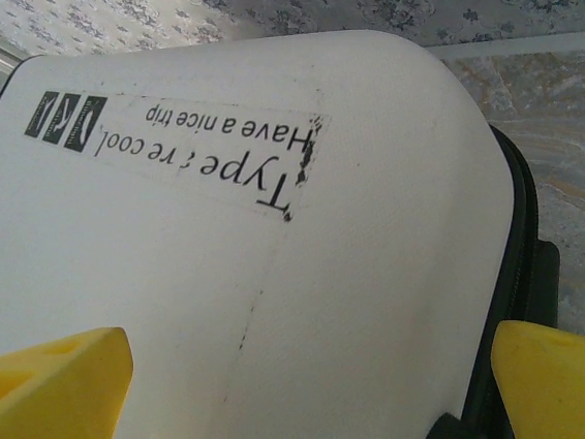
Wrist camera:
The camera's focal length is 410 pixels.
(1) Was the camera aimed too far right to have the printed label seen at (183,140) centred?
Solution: yes
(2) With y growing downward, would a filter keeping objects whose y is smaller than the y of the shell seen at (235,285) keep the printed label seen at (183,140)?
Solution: yes
